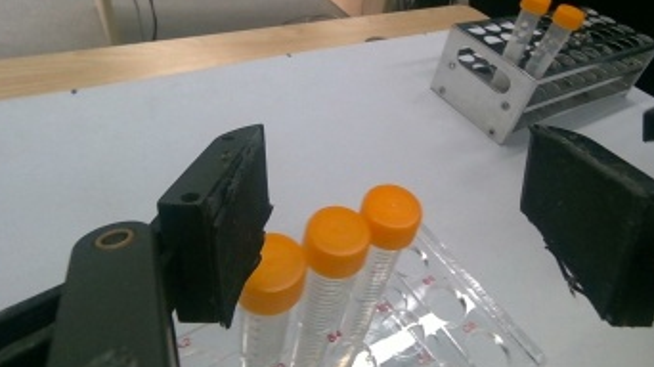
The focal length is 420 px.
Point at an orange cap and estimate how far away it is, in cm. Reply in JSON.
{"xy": [274, 287], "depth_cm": 11.1}
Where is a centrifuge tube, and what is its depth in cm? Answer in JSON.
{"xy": [337, 234], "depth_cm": 12.8}
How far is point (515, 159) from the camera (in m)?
0.38
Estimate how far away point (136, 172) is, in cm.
28.8
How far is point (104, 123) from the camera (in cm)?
31.9
